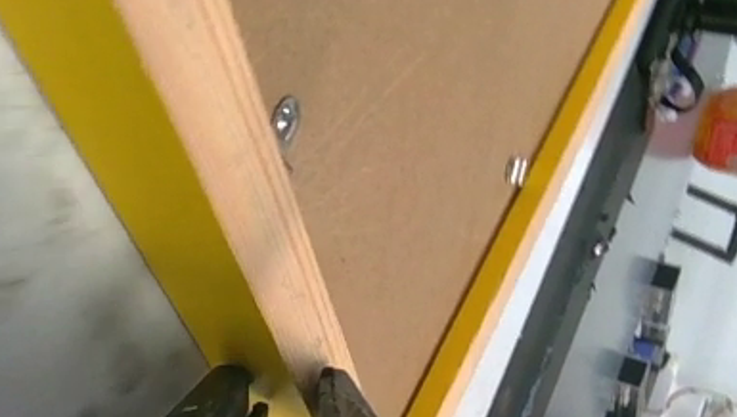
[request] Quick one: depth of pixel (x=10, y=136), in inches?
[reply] 3.8 in
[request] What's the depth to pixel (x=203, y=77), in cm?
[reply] 10.3 cm
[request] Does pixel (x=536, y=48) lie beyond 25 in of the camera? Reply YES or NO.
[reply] NO
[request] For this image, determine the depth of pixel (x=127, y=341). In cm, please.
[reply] 12.4 cm
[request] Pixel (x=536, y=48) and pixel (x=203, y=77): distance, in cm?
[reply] 18.5 cm
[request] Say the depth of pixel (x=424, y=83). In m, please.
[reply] 0.196 m
